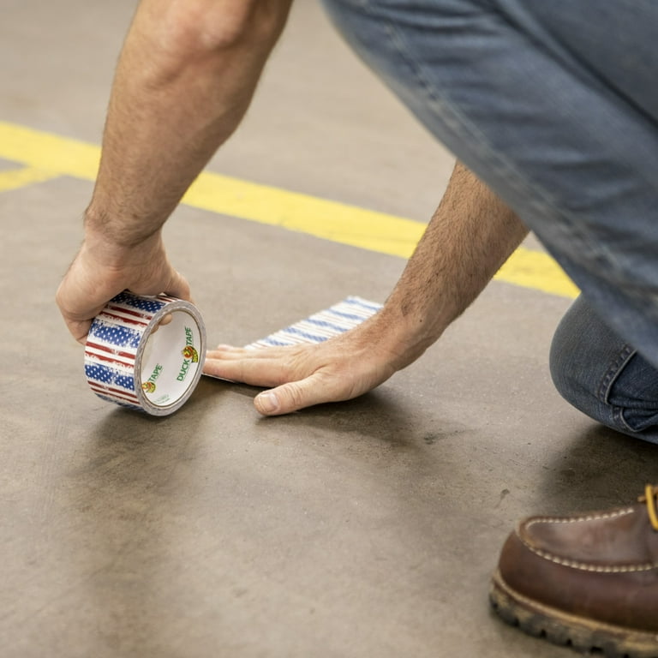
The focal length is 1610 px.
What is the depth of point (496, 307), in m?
1.471
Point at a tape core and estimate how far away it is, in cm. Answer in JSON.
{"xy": [170, 360], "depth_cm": 125.6}
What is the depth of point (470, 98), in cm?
92.7
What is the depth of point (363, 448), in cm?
118.7
